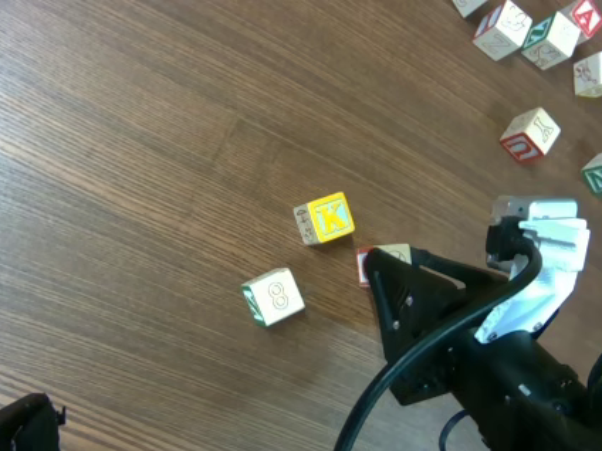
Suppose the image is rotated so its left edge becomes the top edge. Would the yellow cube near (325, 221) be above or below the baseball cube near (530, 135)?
above
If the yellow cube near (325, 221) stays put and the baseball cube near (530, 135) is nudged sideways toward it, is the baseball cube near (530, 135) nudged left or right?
left
